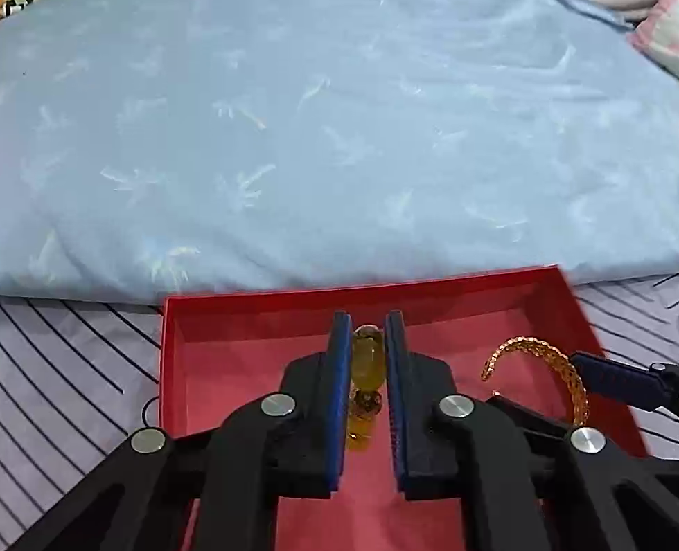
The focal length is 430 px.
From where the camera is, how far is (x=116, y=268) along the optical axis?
0.747 ft

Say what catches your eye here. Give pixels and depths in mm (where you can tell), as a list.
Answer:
- pale blue pillow [339,109]: 347 mm
- yellow beaded bracelet [366,365]
- gold open cuff bangle [547,365]
- shallow red box [242,309]: 229 mm

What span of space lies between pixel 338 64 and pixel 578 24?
0.663 m

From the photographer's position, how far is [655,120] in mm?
477

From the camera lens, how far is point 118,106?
1.016ft

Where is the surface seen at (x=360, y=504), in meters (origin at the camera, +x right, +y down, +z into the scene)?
(0.009, 0.125, 0.206)

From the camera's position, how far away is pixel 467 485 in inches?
2.43

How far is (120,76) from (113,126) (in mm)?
86

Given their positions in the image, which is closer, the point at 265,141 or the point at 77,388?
the point at 77,388

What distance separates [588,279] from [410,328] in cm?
15.1

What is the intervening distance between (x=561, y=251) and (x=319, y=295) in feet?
0.603

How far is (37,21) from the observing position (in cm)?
40.1

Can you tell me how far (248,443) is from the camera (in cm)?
7.0

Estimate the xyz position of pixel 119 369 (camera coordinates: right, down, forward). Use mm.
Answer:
(-133, 61, 231)

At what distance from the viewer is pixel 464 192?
1.014 ft

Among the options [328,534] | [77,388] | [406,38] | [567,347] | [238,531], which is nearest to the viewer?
[238,531]

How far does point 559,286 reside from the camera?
25.4 cm

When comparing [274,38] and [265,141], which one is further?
[274,38]
